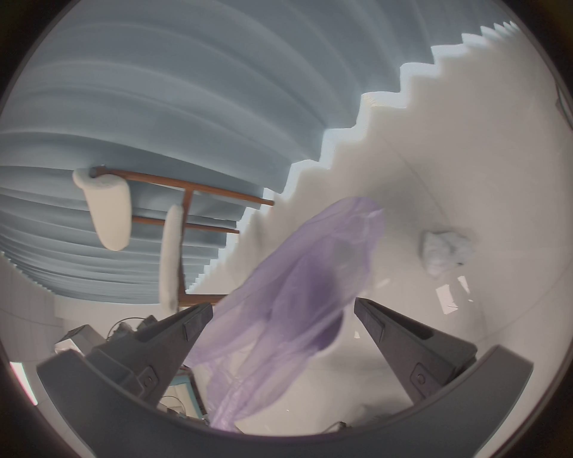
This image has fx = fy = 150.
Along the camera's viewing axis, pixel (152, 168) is 39 centimetres out.
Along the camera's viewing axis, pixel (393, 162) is 37 centimetres out.
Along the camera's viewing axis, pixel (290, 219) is 65 centimetres out.
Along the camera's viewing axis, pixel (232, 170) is 49 centimetres out.
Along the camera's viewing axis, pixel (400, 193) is 36 centimetres out.
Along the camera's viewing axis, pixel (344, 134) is 50 centimetres out.
